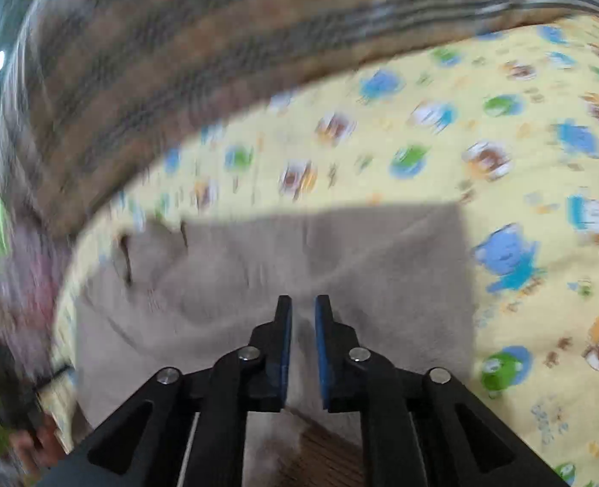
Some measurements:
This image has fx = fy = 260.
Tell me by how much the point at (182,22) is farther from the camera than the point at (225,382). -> around 9.6 centimetres
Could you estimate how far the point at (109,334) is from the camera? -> around 21.3 centimetres
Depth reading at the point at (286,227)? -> around 16.7 centimetres
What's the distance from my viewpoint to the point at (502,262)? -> around 9.9 centimetres
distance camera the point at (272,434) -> around 11.8 centimetres
